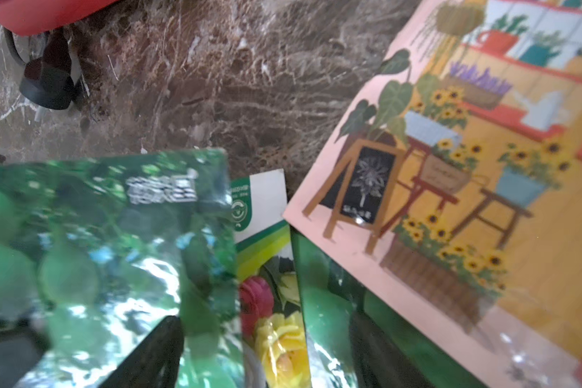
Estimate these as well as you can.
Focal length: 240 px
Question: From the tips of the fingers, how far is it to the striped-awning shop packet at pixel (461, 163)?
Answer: 8.7 cm

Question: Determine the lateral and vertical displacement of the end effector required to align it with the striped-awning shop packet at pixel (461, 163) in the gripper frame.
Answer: 6.2 cm to the right, 6.1 cm up

